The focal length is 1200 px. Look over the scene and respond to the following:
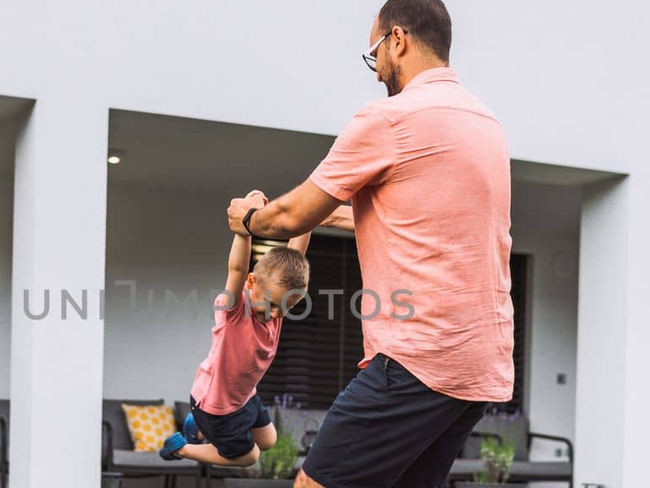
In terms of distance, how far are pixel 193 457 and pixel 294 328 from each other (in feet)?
17.1

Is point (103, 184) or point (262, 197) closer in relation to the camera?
point (262, 197)

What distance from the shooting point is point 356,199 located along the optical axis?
3.41 metres

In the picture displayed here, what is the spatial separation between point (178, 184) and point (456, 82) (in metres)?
6.87

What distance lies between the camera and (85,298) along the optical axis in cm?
711

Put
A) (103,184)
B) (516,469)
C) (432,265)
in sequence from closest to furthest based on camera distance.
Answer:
1. (432,265)
2. (103,184)
3. (516,469)

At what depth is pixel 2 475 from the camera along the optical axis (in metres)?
8.78

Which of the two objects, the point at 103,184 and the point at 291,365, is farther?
the point at 291,365

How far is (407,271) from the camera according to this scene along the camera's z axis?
326cm

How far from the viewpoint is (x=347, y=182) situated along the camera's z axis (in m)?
3.25

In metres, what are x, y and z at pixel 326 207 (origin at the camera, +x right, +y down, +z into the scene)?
(0.00, -0.10, 3.27)

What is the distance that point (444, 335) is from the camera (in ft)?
10.5

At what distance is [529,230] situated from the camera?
11.7m

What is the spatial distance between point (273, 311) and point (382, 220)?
164 cm

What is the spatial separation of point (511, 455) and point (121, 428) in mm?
3250

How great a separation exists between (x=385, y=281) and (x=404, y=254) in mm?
92

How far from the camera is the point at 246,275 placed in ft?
15.8

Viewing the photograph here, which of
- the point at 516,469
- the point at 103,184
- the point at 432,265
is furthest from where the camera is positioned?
the point at 516,469

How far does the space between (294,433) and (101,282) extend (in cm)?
322

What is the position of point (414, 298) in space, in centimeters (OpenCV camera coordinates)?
(24, 15, 322)

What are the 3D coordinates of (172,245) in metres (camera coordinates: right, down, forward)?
(-1.32, 0.01, 10.34)

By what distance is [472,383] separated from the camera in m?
3.20

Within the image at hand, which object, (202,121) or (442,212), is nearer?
(442,212)
